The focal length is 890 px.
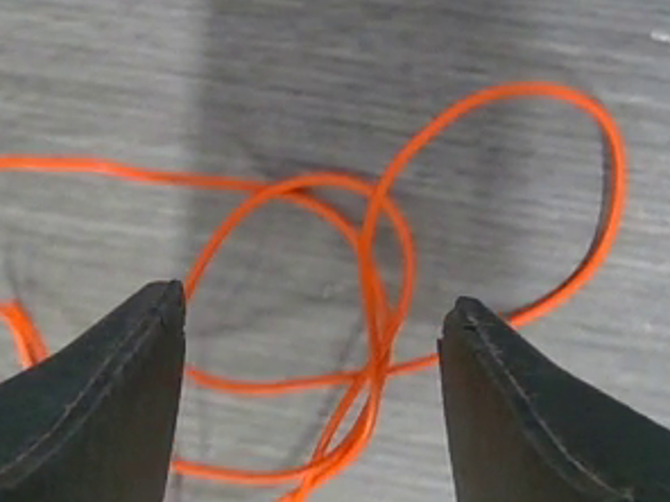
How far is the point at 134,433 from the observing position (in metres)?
0.113

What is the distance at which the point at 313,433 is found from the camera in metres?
0.188

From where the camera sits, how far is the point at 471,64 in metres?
0.154

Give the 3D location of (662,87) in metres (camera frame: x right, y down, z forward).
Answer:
(0.056, -0.028, 0.150)

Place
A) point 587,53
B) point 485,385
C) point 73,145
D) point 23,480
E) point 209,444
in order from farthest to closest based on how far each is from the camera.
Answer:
point 209,444, point 73,145, point 587,53, point 485,385, point 23,480

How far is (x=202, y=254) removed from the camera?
17.6cm

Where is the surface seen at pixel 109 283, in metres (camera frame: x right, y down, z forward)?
(-0.046, 0.007, 0.182)

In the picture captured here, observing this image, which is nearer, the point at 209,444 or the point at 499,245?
the point at 499,245

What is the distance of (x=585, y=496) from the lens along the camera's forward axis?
0.069 meters

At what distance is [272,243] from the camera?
173 millimetres

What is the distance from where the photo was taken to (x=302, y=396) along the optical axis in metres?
0.185

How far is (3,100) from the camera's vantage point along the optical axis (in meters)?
0.170

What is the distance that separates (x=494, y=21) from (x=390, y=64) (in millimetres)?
19

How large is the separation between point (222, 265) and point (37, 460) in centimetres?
9.8

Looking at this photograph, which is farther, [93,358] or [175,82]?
[175,82]

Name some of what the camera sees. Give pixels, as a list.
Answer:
- orange cable (376, 322)

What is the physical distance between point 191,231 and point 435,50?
0.059 m

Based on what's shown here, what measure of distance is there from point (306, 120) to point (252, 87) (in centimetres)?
1.2
